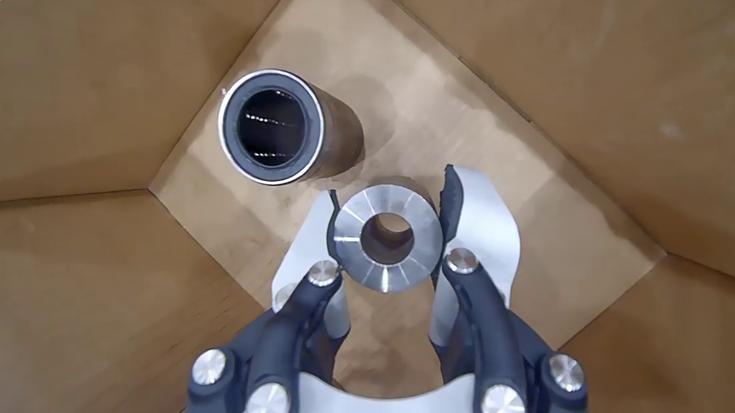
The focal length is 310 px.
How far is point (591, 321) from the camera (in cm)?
18.7
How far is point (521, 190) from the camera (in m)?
0.188
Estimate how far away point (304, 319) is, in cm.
7.7
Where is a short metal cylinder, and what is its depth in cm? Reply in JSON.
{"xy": [284, 130], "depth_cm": 16.8}
